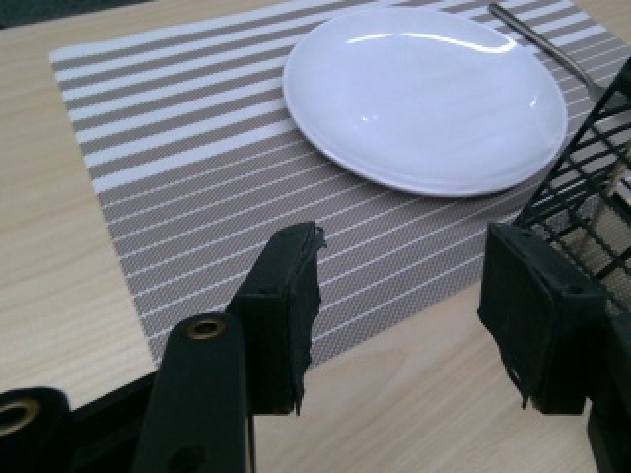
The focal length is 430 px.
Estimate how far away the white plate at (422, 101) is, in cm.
29.4
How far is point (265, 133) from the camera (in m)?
0.288
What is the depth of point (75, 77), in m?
0.303
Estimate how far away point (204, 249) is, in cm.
23.5
